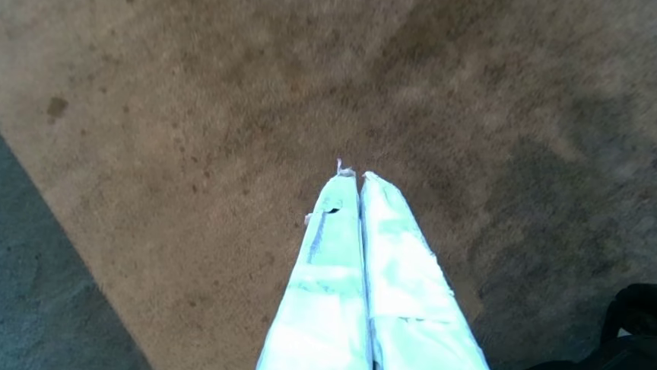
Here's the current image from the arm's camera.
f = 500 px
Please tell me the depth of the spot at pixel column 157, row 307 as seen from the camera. 54.0 centimeters
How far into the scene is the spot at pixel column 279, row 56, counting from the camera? 51.7 centimeters
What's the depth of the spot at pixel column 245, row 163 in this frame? 52.6 centimeters
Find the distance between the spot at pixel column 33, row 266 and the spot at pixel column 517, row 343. 55.1 centimeters
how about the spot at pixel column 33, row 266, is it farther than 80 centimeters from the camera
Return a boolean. False
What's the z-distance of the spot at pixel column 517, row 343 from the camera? 54.8 centimeters
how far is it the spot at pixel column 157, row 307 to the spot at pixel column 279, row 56 30.6 centimeters
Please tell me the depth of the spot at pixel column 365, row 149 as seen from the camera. 52.6 centimeters
